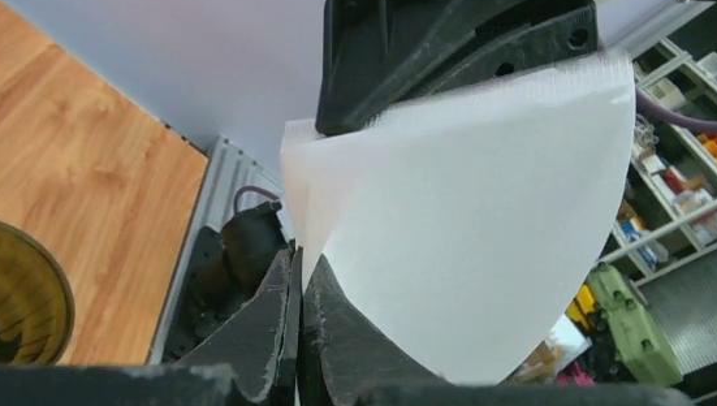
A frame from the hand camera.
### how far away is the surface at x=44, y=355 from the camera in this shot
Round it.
around 30 centimeters

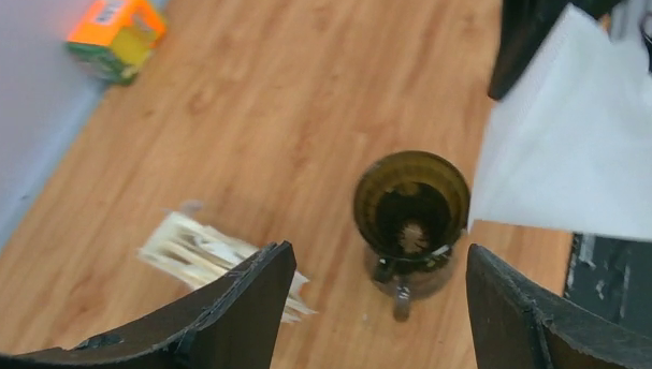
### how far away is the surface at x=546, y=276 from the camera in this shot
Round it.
around 52 centimeters

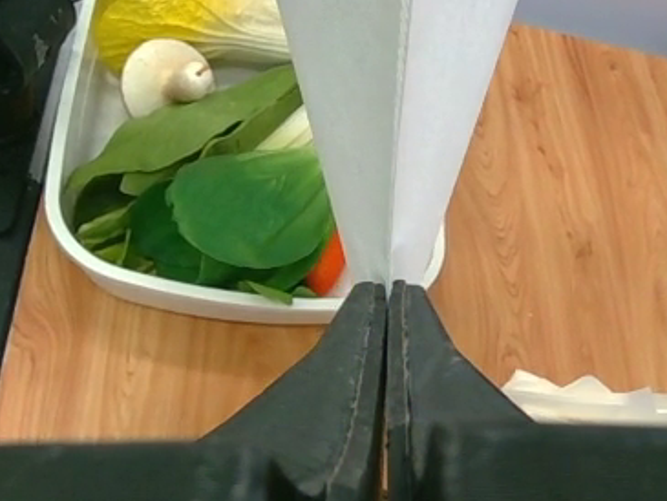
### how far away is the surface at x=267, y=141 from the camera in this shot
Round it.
around 63 centimeters

